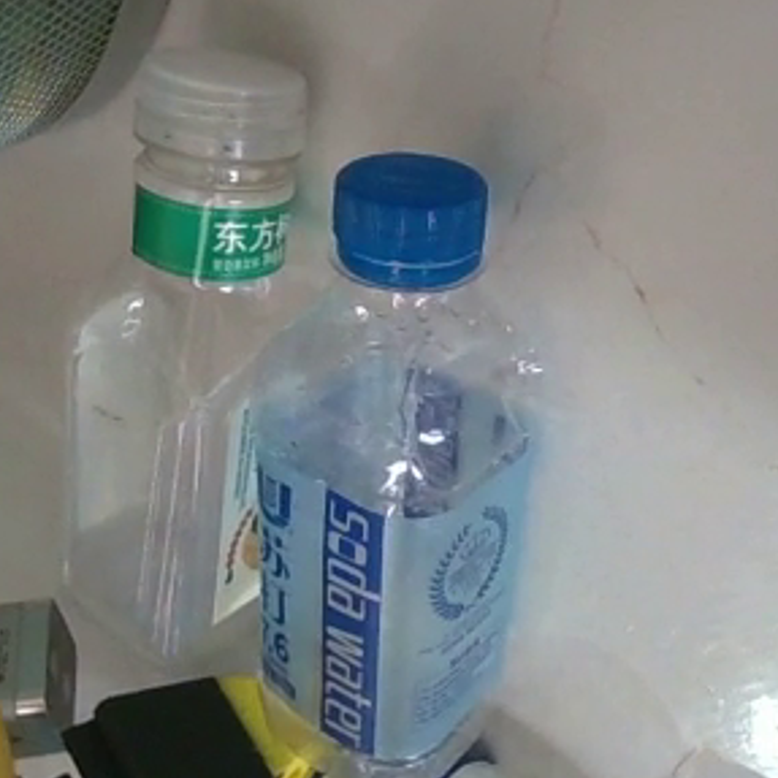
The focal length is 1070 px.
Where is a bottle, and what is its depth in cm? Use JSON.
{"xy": [161, 557], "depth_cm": 28.1}
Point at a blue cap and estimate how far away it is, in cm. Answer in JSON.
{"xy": [410, 210], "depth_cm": 21.1}
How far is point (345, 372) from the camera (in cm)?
24.1
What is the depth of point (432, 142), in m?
0.251
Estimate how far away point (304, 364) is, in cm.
24.7
